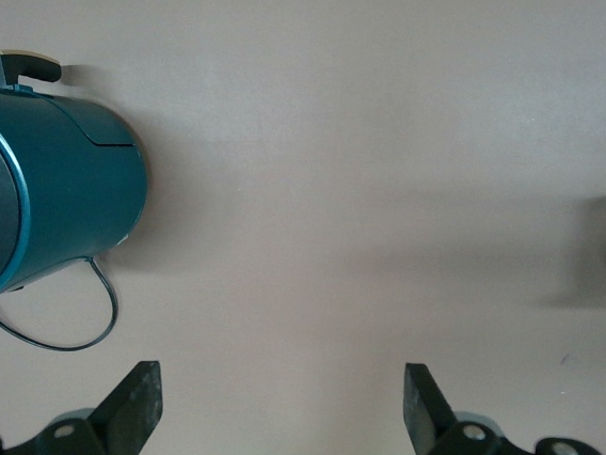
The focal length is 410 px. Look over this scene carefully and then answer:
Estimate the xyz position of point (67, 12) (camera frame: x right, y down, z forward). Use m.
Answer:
(-0.326, -0.298, 0.576)

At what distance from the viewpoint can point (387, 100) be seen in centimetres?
57.9

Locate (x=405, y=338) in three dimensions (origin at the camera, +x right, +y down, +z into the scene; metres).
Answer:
(0.161, 0.172, 0.639)

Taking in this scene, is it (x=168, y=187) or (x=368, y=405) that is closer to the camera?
(x=168, y=187)

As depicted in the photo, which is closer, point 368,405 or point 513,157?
point 513,157

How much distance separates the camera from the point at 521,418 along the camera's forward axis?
654mm

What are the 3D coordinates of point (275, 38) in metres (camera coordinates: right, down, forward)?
(-0.037, -0.259, 0.571)

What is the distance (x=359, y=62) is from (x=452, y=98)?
5.53 inches

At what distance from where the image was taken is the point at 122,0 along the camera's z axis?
1.871ft

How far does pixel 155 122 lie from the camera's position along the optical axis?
59.9cm

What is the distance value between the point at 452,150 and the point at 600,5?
0.860ft

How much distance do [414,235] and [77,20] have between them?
1.855ft

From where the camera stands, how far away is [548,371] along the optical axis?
2.093ft

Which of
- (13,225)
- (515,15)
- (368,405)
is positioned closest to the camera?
(13,225)

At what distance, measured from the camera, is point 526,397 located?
2.125 feet

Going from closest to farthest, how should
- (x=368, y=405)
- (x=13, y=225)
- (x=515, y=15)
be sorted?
1. (x=13, y=225)
2. (x=515, y=15)
3. (x=368, y=405)

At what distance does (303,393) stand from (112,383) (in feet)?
1.033

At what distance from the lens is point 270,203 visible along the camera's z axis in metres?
0.613

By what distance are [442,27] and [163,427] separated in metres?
0.750

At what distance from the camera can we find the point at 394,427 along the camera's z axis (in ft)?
2.188

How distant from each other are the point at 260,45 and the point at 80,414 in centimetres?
65.5

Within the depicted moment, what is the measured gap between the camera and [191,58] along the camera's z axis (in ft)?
1.905

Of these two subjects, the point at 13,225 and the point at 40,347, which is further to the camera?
the point at 40,347
